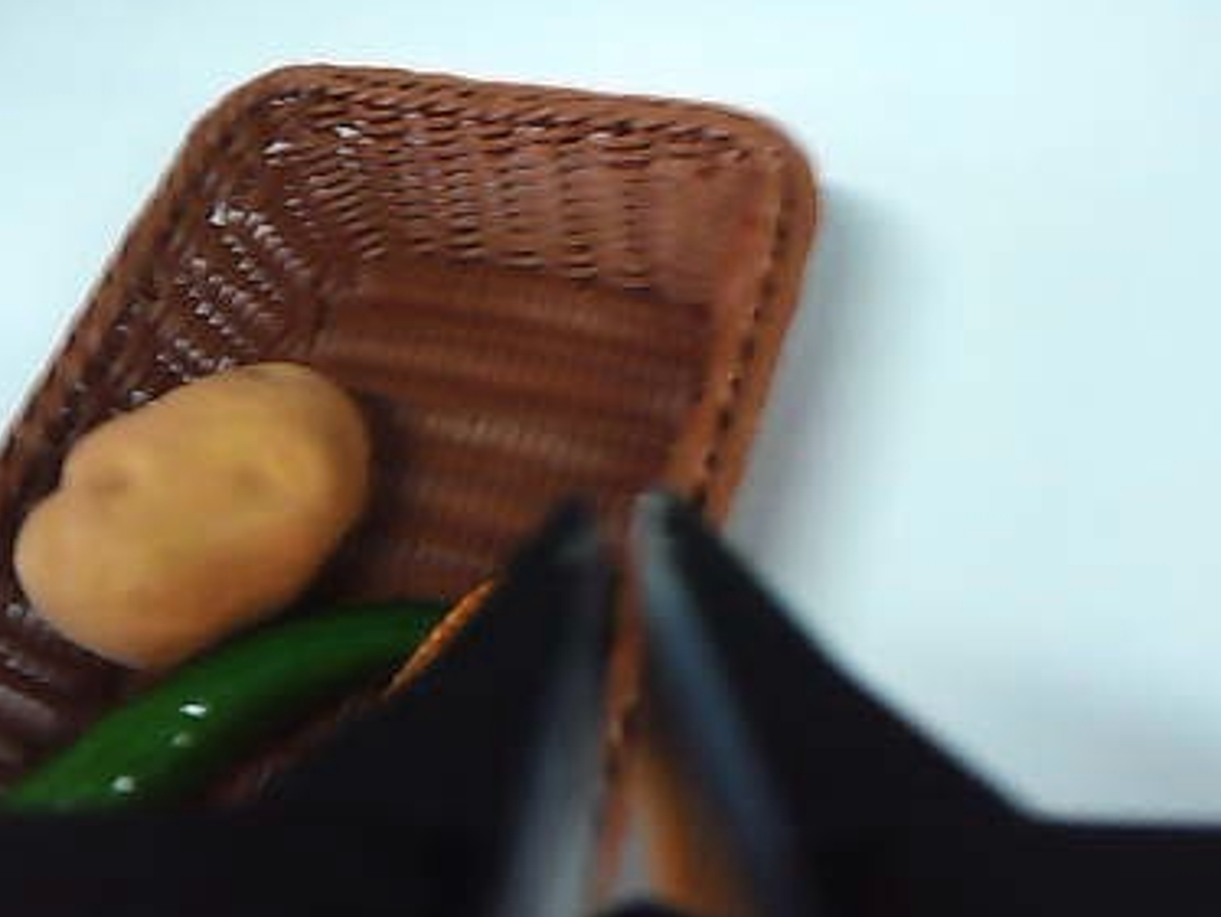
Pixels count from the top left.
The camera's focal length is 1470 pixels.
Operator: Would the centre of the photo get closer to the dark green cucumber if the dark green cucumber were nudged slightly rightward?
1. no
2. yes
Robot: 2
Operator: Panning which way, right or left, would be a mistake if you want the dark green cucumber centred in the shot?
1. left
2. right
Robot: 2
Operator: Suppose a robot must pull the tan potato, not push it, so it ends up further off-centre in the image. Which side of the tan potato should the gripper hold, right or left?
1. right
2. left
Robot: 2
